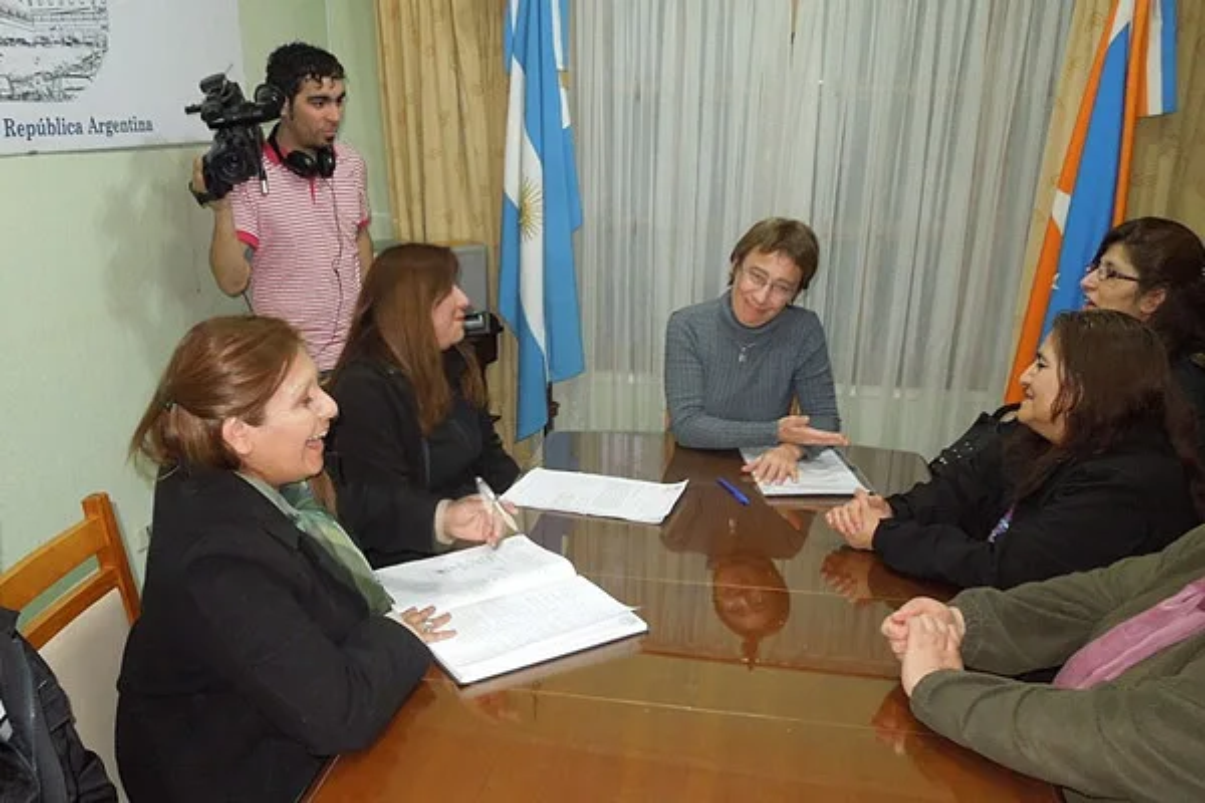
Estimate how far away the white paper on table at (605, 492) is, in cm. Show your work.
Edge pixels: (508, 488), (677, 503)
Actual span ≈ 32.5 cm
Span in the image = √((677 - 508)² + (503 - 488)²) = 170 px
Focal length ≈ 920 px
Depth = focal length · actual span / span in the image = 920 · 32.5 / 170 = 175.9 cm
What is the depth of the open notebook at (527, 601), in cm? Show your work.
Edge pixels: (376, 572), (647, 628)
Actual span ≈ 39.5 cm
Span in the image = √((647 - 376)² + (628 - 572)²) = 277 px
Depth = focal length · actual span / span in the image = 920 · 39.5 / 277 = 131.2 cm
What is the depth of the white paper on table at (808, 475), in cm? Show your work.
Edge pixels: (741, 450), (868, 490)
Actual span ≈ 27.2 cm
Span in the image = √((868 - 741)² + (490 - 450)²) = 133 px
Depth = focal length · actual span / span in the image = 920 · 27.2 / 133 = 188.2 cm
